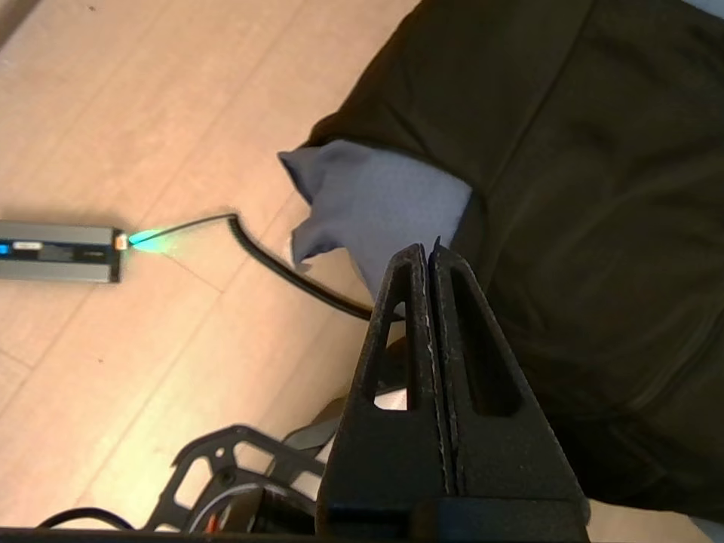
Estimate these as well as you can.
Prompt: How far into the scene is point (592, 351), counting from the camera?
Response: ~44.7cm.

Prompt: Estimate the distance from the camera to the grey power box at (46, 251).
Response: ~90.1cm.

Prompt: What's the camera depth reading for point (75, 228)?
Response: ~90.8cm.

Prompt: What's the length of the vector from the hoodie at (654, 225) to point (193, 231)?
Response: ~81.0cm.

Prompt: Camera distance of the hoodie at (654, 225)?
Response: ~42.5cm.

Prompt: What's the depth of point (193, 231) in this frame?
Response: ~97.7cm.

